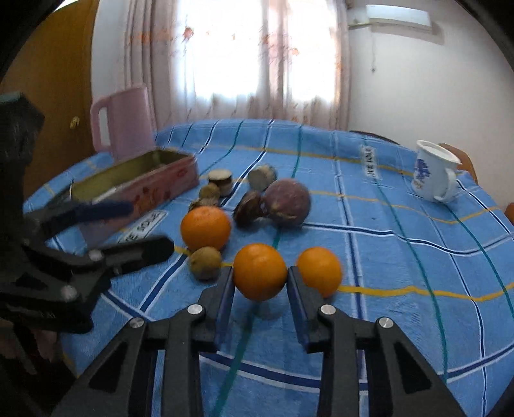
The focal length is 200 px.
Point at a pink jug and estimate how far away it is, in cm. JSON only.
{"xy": [129, 119], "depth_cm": 39.1}
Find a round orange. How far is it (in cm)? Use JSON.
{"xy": [206, 226], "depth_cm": 16.1}
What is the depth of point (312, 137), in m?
0.399
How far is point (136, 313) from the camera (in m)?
0.116
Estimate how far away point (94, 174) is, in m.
0.252
